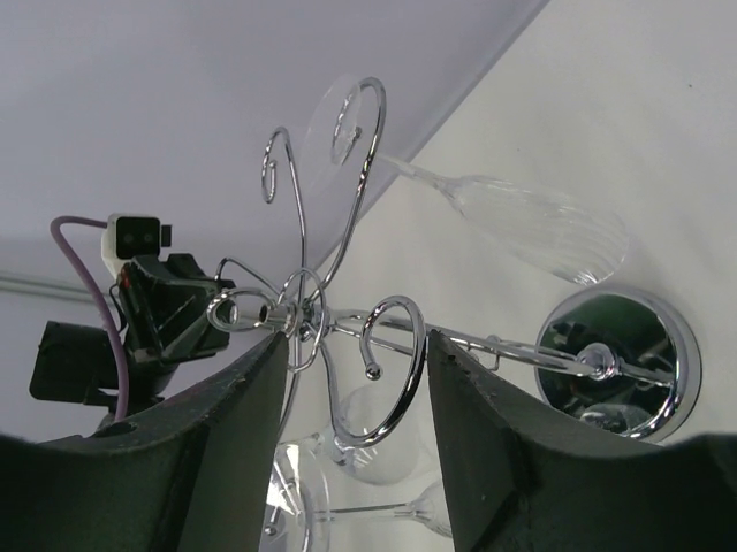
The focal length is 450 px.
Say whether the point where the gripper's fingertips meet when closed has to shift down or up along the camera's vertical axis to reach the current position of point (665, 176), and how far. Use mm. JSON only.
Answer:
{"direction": "up", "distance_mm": 115}

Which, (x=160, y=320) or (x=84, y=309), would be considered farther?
(x=84, y=309)

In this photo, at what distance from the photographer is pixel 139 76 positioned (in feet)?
1.997

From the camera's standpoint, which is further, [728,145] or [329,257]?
[329,257]

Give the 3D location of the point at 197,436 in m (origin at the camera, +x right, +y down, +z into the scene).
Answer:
(-0.026, 0.024, 0.069)

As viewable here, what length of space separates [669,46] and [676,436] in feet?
1.188

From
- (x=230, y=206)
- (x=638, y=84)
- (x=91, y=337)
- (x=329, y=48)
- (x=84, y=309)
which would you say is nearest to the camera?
(x=91, y=337)

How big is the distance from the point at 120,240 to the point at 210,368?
0.686 m

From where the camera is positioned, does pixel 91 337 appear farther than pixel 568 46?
No

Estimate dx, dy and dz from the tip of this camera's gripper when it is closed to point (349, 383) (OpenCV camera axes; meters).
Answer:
(-0.029, 0.159, 0.631)

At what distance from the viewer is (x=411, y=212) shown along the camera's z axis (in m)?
0.728

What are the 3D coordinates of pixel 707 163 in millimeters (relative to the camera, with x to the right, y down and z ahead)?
(292, -100, 384)

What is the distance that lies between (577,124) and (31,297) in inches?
39.88

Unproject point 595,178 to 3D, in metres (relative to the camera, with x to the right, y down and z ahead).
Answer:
(0.238, -0.106, 0.468)

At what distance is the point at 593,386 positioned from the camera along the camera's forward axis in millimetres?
414

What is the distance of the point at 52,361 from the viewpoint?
393mm

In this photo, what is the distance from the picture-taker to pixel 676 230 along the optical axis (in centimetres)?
39.4

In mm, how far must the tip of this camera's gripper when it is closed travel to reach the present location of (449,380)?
49

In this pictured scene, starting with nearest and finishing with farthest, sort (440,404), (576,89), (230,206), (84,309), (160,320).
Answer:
(440,404) < (160,320) < (576,89) < (230,206) < (84,309)

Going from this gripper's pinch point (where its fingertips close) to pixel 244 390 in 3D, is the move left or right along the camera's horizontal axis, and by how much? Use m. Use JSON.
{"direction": "left", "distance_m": 0.022}

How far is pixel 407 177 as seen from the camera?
0.761 meters

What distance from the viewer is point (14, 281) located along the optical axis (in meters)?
0.875

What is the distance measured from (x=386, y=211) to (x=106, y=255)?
0.477 metres

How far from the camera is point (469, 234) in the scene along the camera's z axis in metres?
0.609

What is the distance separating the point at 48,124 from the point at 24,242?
292 mm

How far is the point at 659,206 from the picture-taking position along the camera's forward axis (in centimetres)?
41.0

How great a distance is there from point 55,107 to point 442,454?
0.741 m
